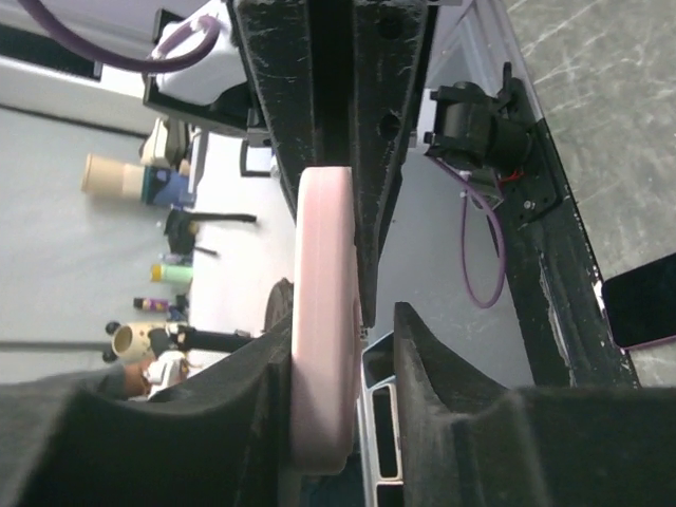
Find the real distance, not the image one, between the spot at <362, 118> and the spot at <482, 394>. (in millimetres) 133 mm
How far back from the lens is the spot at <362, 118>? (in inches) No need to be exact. 6 in
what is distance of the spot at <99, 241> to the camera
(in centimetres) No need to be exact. 289 cm
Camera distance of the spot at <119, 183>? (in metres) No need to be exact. 2.88 m
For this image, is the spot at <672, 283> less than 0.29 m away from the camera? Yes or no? no
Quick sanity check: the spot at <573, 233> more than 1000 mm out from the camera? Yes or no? no
